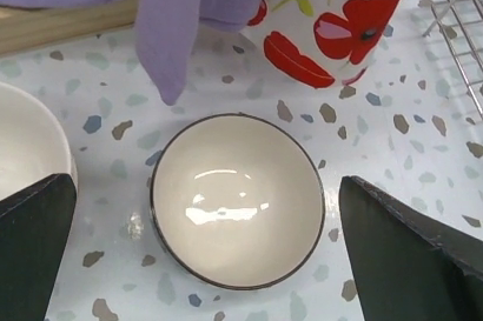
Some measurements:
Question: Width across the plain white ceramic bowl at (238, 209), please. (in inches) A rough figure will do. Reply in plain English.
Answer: The plain white ceramic bowl at (238, 209) has a width of 4 inches.

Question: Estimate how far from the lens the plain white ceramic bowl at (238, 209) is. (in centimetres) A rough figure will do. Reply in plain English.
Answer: Seen from the camera, the plain white ceramic bowl at (238, 209) lies at a depth of 35 centimetres.

